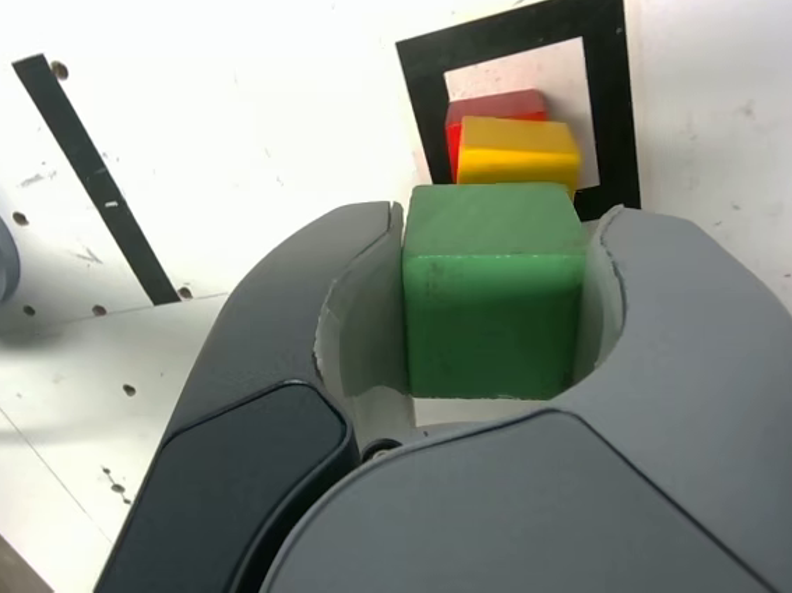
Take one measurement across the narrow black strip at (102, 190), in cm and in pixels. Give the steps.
Actual size ≈ 14.8 cm
Opposite edges: (26, 59), (167, 301)
Size in pixels = √((167 - 26)² + (301 - 59)²) = 280 px
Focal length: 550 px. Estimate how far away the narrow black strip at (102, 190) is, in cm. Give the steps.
Depth = focal length × actual size / size in pixels = 550 × 14.8 / 280 = 29.1 cm
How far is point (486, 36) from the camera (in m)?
0.239
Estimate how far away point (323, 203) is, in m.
0.288
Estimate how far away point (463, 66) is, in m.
0.246
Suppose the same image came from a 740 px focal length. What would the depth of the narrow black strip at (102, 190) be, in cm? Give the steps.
Depth = focal length × actual size / size in pixels = 740 × 14.8 / 280 = 39.1 cm
